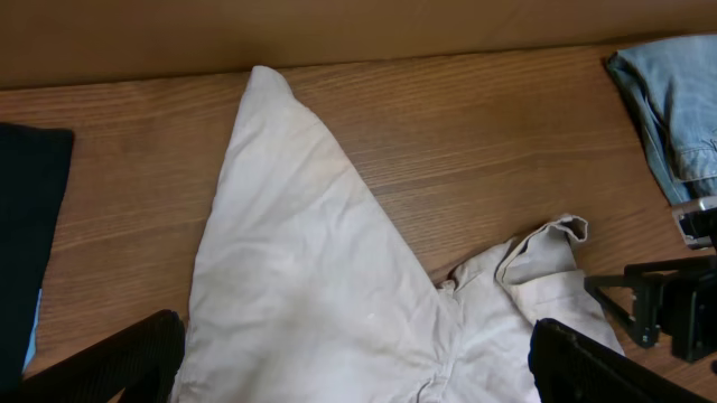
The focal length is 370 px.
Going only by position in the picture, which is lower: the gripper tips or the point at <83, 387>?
the point at <83, 387>
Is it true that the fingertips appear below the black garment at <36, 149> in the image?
yes
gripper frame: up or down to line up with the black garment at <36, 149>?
down
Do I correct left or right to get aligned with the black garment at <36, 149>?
left
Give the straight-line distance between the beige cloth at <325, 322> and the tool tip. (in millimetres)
298mm
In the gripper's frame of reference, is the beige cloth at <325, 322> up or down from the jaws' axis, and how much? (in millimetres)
206mm down
